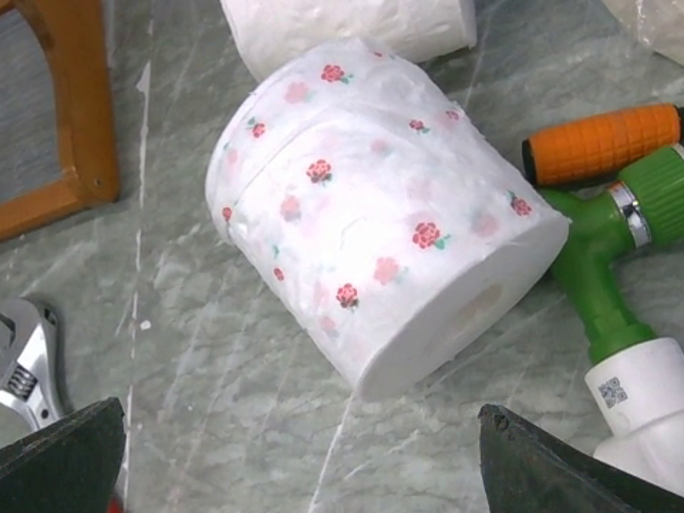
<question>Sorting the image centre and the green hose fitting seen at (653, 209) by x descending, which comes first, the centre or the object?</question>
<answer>the object</answer>
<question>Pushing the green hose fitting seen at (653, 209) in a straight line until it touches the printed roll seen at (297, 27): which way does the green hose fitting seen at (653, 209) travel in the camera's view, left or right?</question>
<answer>left</answer>
